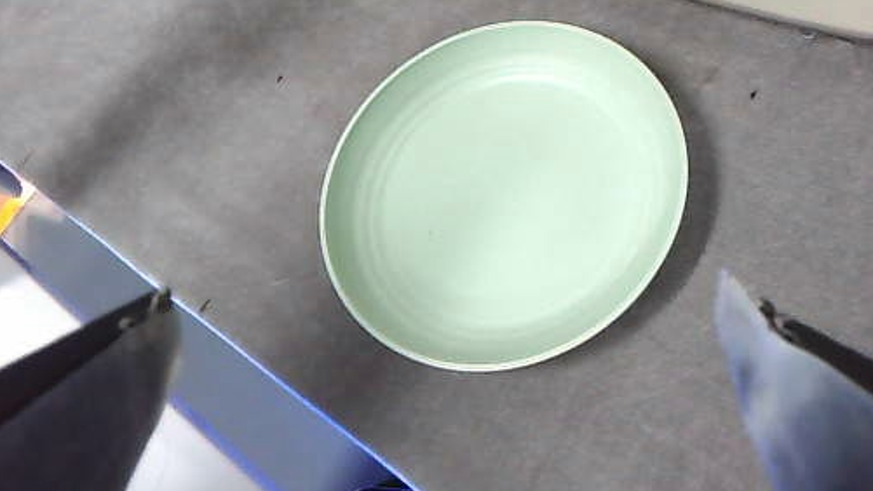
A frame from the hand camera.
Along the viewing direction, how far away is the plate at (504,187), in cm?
42.4 centimetres

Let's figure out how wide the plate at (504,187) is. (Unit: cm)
19.6 centimetres

